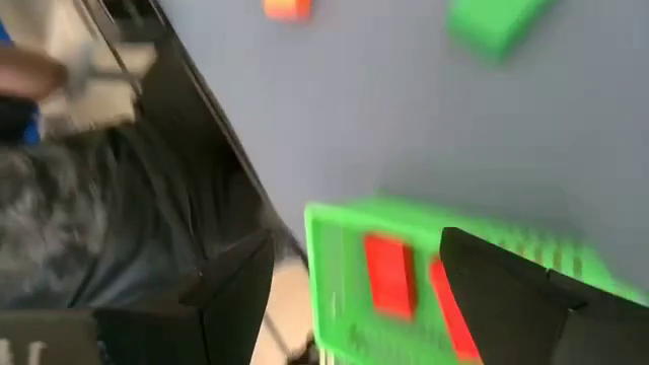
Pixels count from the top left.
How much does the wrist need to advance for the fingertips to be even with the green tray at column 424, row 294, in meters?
approximately 0.075 meters

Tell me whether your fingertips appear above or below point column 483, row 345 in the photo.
above

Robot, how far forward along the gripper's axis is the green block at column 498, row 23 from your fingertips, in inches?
approximately 2.0 inches

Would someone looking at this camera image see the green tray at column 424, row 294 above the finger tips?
no

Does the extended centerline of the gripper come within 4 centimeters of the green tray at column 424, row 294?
no

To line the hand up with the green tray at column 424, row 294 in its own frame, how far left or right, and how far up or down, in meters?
0.052 meters to the right, 0.083 meters down

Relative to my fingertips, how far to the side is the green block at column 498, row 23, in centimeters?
5.9 centimeters to the right

